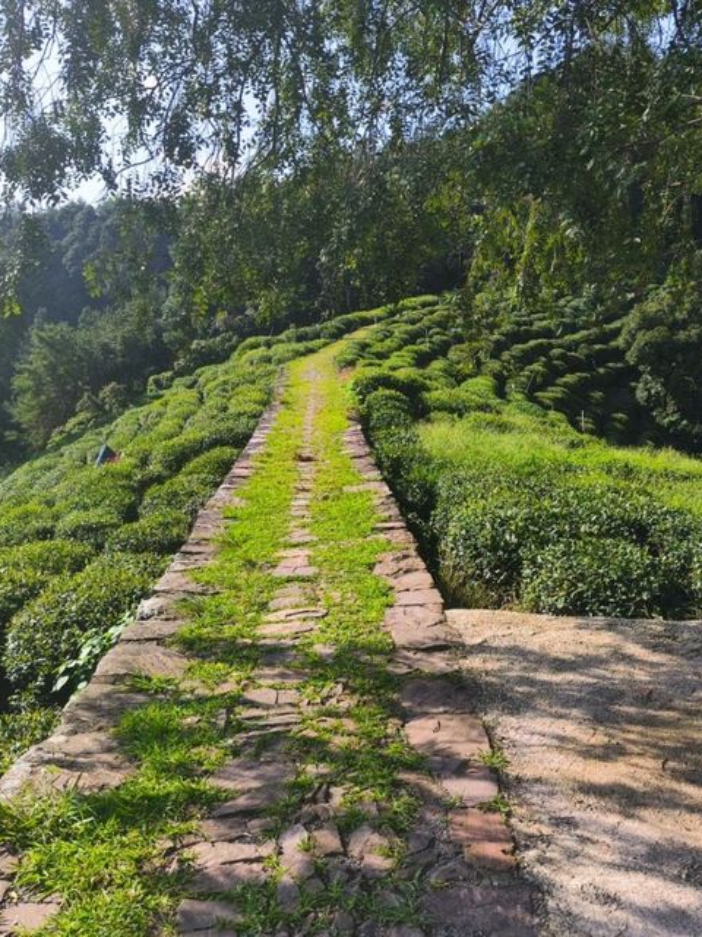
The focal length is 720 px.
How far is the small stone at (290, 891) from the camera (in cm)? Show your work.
Opposite edges: (287, 875), (287, 912)
Real size ≈ 11.1 cm
Apparent size = 912 - 875 = 37 px
Distance = focal length · real size / apparent size = 720 · 11.1 / 37 = 216.0 cm
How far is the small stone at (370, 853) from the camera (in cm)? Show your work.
Opposite edges: (367, 823), (367, 874)
Real size ≈ 16.6 cm
Apparent size = 874 - 823 = 51 px
Distance = focal length · real size / apparent size = 720 · 16.6 / 51 = 234.4 cm
